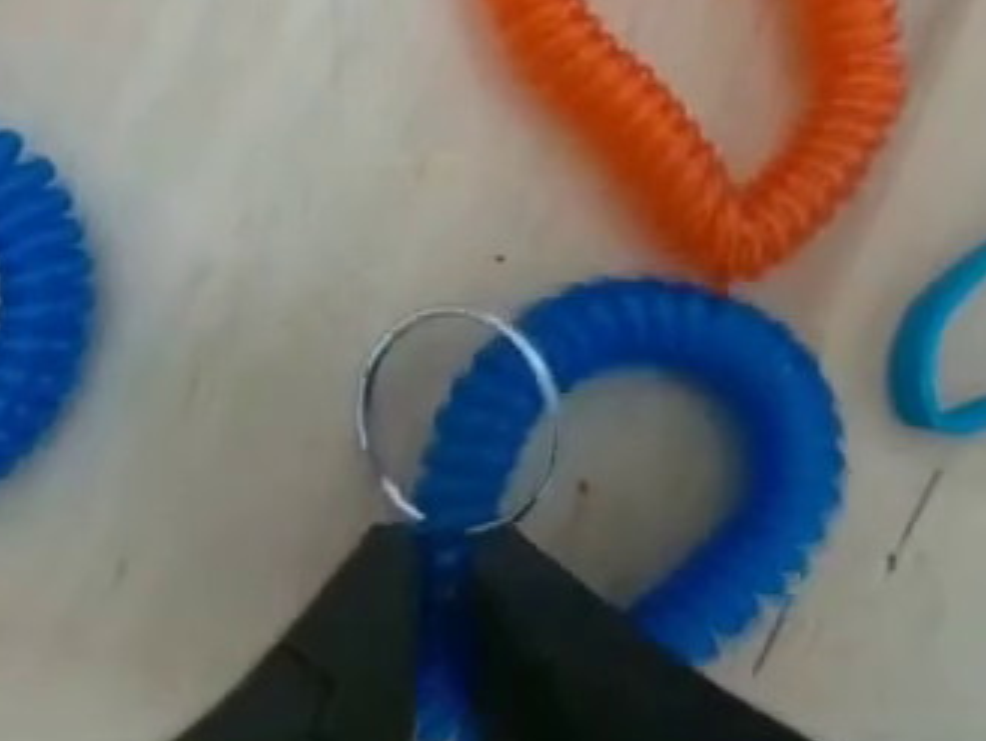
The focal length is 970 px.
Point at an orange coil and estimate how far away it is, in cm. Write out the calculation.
Location: (732, 226)
Edges: (516, 67), (903, 67)
Apparent size = 903 - 516 = 387 px
Physical size ~ 4.4 cm
Depth = focal length * physical size / apparent size = 970 * 4.4 / 387 = 11.0 cm
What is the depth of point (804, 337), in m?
0.113
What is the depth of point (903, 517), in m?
0.115
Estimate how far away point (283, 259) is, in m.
0.107
